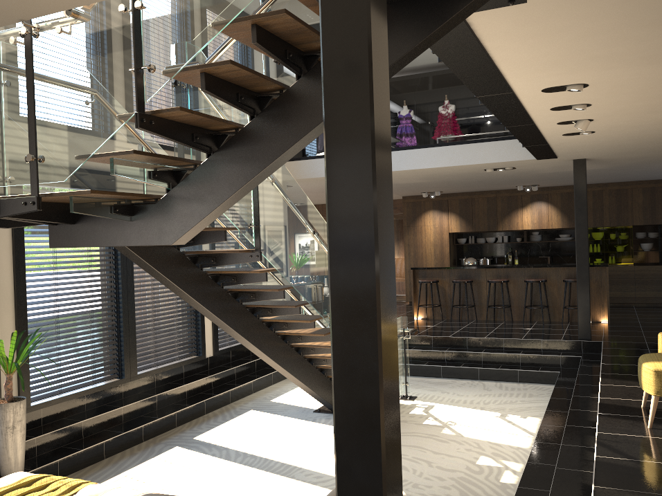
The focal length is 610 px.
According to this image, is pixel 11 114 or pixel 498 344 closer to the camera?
pixel 11 114

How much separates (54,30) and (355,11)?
1928mm

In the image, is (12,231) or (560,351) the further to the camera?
(560,351)

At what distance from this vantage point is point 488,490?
509 cm

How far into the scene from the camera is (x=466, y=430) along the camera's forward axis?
6.72 m

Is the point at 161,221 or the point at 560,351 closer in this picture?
the point at 161,221

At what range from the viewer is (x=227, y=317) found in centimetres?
542

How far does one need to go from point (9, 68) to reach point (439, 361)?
7.72 metres

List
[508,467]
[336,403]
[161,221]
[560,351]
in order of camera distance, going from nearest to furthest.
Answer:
[336,403]
[161,221]
[508,467]
[560,351]

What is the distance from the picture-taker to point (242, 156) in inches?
129

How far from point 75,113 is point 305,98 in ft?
3.79

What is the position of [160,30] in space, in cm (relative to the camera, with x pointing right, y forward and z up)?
(-79, 286, 101)

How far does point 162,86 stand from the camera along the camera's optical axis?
9.39ft

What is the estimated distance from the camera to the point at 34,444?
5778 millimetres

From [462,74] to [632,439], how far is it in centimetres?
299

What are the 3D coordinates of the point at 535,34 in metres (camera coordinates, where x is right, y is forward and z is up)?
(1.16, 3.47, 1.21)

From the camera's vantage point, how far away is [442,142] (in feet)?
94.5

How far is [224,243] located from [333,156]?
454 centimetres

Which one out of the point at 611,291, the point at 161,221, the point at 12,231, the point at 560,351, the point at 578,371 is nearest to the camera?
the point at 161,221

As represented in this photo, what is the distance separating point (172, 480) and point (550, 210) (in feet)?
35.9

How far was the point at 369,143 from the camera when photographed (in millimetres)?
1953

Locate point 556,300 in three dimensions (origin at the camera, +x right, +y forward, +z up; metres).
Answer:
(4.11, 11.18, -0.96)

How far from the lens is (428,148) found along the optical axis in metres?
9.63
